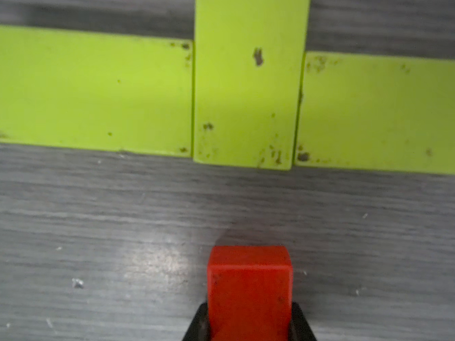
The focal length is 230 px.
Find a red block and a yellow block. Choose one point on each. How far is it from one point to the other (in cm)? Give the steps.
Red block: at (248, 273), depth ≈ 7.6 cm
Yellow block: at (90, 90), depth ≈ 6.5 cm
Offset in the image plane ≈ 6.9 cm
Depth offset = 7.6 - 6.5 = 1.1 cm
Total distance = √(offset in the image plane² + depth offset²) = √(6.9² + 1.1²) = 7.0 cm
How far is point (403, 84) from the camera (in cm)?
6.6
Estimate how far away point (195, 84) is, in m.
0.07
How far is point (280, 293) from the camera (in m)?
0.08
